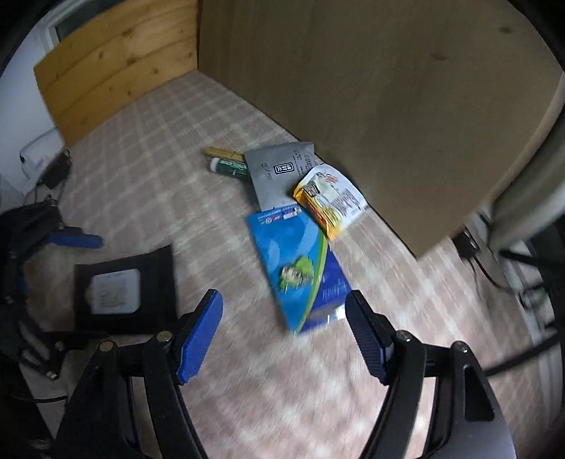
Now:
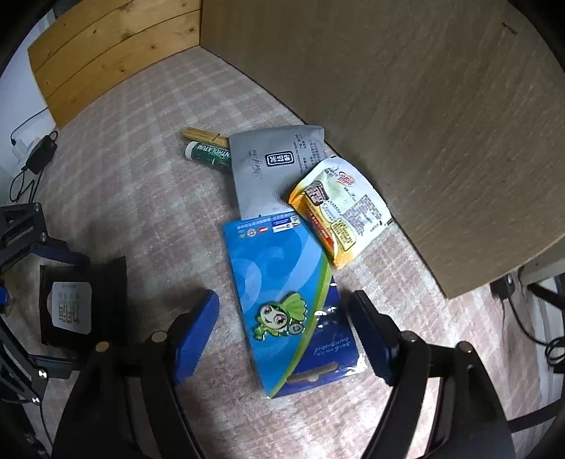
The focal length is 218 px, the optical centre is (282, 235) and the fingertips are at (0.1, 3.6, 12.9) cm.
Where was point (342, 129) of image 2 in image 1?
[326, 143]
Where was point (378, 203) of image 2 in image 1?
[356, 194]
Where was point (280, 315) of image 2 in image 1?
[296, 271]
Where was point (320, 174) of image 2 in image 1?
[313, 177]
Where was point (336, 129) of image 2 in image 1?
[322, 143]
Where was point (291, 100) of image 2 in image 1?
[286, 122]
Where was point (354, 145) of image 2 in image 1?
[336, 154]
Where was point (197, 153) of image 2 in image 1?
[220, 166]
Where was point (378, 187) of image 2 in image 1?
[354, 182]
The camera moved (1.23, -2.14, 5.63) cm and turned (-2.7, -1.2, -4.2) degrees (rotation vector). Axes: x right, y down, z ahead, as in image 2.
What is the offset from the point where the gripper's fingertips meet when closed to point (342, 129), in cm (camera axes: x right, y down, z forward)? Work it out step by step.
Match in image 1: (326, 143)
Lens distortion: too large to triangulate
Depth ≈ 14.4 cm
Right of the camera ≈ 4.4 cm
Down from the camera ≈ -7.8 cm
Offset = (right, down, depth) - fingertips = (4.4, -7.8, 14.4) - (0.1, 3.6, 12.9) = (4.3, -11.4, 1.5) cm
Between the fingers? no
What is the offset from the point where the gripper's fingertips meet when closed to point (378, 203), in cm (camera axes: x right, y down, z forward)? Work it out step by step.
Match in image 1: (356, 194)
Lens distortion: too large to triangulate
Depth ≈ 13.6 cm
Right of the camera ≈ 6.5 cm
Down from the camera ≈ -2.1 cm
Offset = (right, down, depth) - fingertips = (6.5, -2.1, 13.6) - (0.1, 3.6, 12.9) = (6.4, -5.7, 0.7) cm
Between the fingers? no
